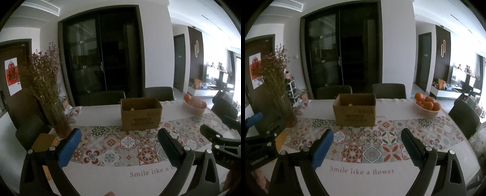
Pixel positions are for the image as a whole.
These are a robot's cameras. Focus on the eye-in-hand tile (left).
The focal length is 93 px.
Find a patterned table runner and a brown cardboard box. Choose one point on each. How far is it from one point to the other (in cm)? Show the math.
Patterned table runner: pixel (120, 144), depth ≈ 45.8 cm
Brown cardboard box: pixel (141, 114), depth ≈ 48.6 cm
Gap in the image plane ≈ 19.4 cm
Depth gap = 48.6 - 45.8 = 2.8 cm
Distance = √(gap in the image plane² + depth gap²) = √(19.4² + 2.8²) = 19.6 cm
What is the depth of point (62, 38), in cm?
123.9
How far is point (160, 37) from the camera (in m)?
1.184
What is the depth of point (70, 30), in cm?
120.4
